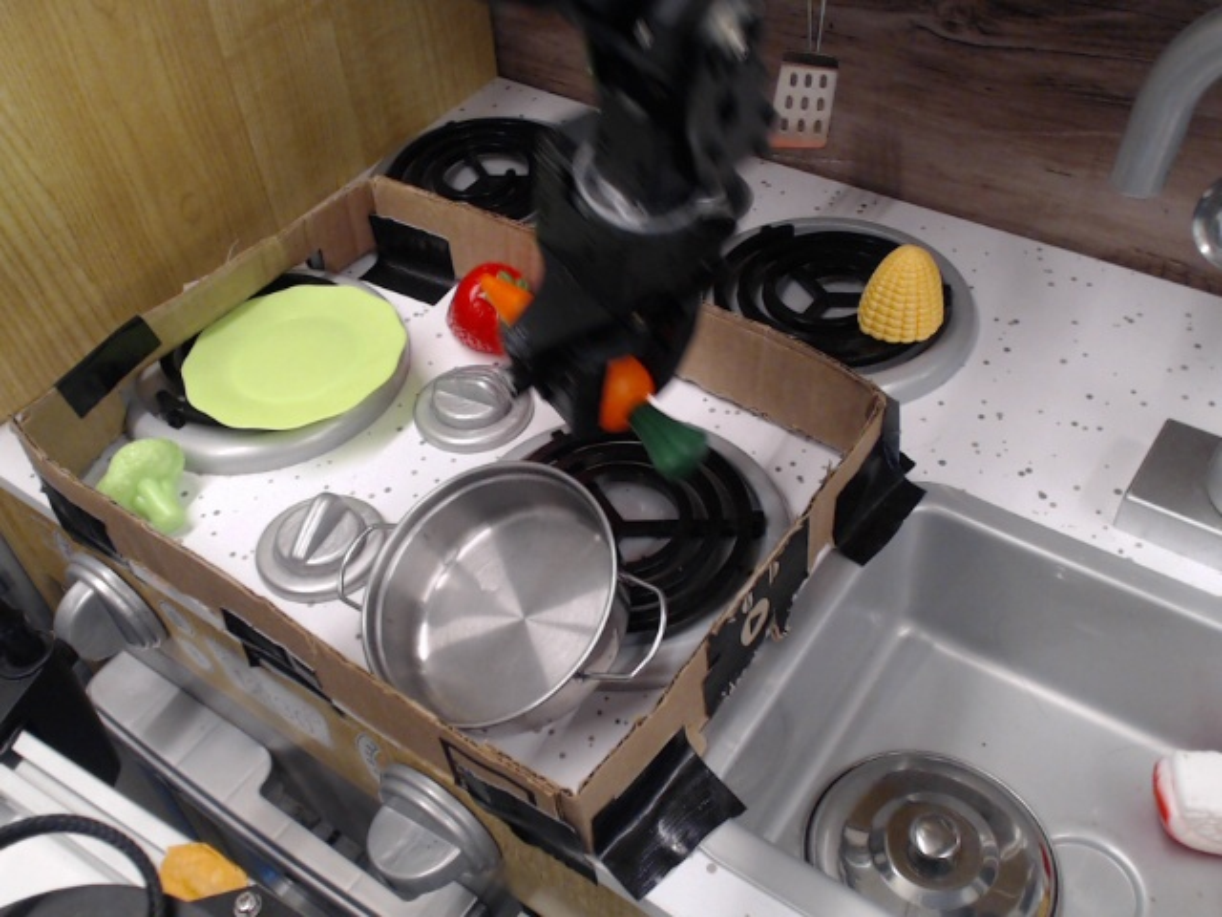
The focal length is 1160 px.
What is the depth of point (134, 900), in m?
0.27
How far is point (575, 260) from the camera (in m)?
0.39
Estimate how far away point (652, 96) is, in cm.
33.4
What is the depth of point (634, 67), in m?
0.34
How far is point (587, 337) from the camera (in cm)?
40.8
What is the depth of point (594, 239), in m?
0.38
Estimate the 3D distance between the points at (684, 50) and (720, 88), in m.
0.02
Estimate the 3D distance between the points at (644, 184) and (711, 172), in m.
0.02
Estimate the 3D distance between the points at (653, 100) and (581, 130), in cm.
4.7
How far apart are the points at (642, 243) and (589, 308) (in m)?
0.03
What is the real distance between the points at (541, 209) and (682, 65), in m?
0.10
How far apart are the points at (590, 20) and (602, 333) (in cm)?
15.3
